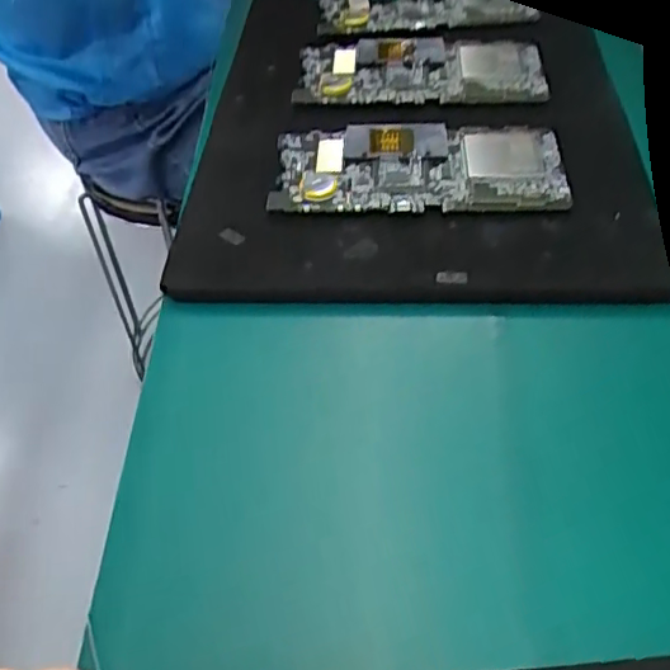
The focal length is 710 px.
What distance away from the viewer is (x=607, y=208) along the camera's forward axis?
0.344m

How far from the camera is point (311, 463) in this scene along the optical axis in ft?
1.166

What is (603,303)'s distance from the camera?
0.328 meters

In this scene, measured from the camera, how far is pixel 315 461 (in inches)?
13.99

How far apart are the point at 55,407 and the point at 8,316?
0.190m

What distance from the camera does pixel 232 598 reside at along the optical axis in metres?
0.357

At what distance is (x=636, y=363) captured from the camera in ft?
1.087

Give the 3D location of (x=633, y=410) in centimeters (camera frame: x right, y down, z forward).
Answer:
(14.2, 3.6, 33.5)

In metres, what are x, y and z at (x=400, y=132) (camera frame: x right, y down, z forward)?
(0.036, -0.110, 0.384)

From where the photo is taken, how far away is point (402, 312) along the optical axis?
332mm

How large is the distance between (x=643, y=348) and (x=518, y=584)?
5.16 inches

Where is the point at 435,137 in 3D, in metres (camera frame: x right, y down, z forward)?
(0.054, -0.105, 0.377)

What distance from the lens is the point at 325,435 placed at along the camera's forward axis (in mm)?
352

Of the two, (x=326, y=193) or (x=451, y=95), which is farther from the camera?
(x=451, y=95)

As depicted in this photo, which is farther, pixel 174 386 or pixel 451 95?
pixel 451 95

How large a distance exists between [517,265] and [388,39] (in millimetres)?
201

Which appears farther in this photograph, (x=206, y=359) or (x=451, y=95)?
(x=451, y=95)

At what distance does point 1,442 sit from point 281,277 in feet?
3.749

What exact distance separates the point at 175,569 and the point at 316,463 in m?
0.089

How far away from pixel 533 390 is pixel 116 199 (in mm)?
637

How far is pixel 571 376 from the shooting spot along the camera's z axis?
33.8cm
